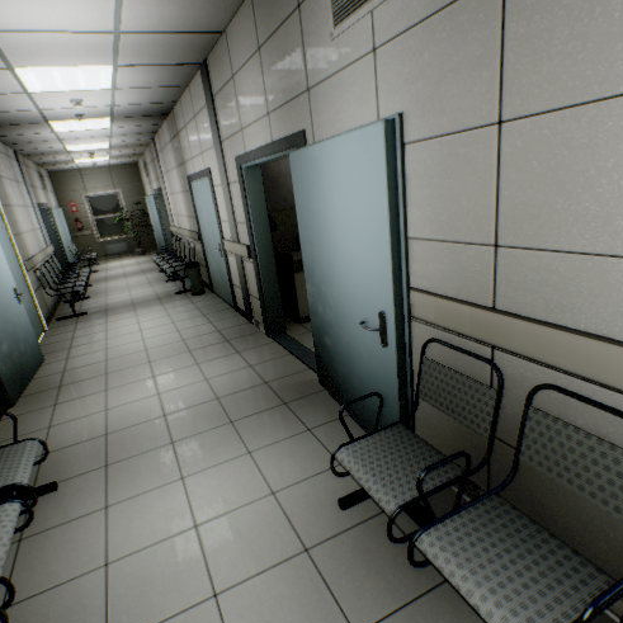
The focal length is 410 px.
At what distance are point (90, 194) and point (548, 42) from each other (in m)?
16.6

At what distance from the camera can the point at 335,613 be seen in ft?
5.79

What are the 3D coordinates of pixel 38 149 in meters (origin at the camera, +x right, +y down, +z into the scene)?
(-6.19, -3.65, 9.28)

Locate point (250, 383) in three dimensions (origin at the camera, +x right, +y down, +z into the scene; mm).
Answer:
(-621, 744, 4063)

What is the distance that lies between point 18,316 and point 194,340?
211 centimetres

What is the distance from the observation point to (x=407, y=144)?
2.17 metres

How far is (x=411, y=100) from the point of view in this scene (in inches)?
82.0

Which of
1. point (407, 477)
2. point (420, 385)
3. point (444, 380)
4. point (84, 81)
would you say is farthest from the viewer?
point (84, 81)

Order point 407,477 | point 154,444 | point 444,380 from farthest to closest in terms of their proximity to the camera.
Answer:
point 154,444, point 444,380, point 407,477

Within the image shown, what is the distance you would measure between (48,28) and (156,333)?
3.73 m

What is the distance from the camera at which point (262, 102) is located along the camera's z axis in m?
3.73

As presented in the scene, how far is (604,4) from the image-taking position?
4.22ft

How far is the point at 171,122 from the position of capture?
7652 millimetres

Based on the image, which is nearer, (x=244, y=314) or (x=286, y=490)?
(x=286, y=490)

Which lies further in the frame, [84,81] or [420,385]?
[84,81]

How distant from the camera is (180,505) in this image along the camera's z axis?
99.4 inches

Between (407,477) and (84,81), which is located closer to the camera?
(407,477)

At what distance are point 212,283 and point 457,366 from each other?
20.9 ft

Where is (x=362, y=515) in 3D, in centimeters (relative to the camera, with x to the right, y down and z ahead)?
(29, 118, 229)

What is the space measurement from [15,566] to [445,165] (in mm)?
3176

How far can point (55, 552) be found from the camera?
2270mm

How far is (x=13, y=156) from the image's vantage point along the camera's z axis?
8730 millimetres

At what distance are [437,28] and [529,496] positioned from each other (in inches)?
86.4
